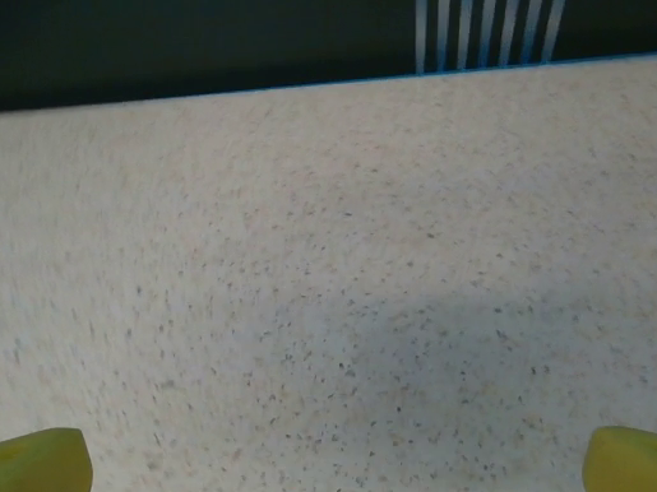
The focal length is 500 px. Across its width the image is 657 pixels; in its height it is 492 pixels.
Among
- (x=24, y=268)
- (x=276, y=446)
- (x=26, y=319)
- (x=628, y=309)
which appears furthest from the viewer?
(x=24, y=268)

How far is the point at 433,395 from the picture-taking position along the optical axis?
0.25m

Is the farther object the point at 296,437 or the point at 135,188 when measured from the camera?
the point at 135,188

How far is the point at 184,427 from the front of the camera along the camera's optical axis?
0.838ft

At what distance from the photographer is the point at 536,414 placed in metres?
0.24

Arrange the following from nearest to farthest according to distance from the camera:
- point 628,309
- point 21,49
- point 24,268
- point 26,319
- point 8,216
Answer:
point 628,309 < point 26,319 < point 24,268 < point 8,216 < point 21,49

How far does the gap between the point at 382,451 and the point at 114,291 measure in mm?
198

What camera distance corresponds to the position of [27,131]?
45.6 centimetres

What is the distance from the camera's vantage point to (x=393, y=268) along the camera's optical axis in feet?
1.01

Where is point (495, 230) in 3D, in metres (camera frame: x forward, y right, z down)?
(0.317, 0.106, -0.010)

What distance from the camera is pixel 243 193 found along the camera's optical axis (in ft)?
1.21

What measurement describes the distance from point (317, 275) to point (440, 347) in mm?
87

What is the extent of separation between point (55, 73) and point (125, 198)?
7.55 inches

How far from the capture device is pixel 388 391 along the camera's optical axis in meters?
0.26

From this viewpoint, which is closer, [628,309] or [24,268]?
[628,309]

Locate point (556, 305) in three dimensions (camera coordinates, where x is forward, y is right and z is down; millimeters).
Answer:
(277, 128, 33)

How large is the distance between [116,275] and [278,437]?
162 mm

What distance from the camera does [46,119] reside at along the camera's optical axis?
467 millimetres

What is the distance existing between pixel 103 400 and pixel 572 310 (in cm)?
26.4

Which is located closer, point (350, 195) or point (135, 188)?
point (350, 195)

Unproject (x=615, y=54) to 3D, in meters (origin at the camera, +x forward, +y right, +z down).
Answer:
(0.443, 0.252, -0.169)

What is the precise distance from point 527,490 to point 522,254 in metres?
0.14

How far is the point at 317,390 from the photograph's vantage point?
0.854ft
